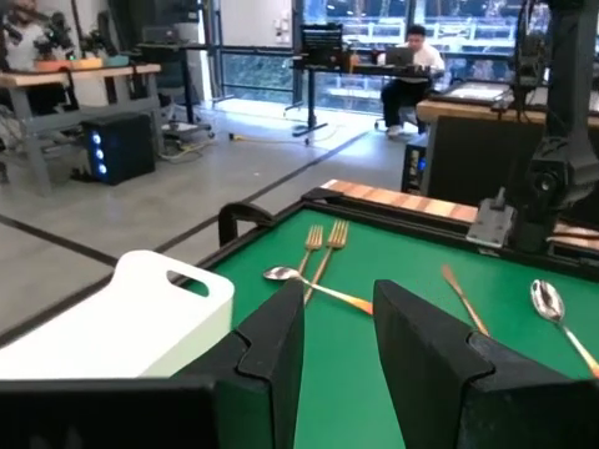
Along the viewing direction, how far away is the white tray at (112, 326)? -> 408 mm
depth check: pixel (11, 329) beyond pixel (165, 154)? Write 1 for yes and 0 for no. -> 0
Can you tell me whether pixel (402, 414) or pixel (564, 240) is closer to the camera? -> Pixel (402, 414)
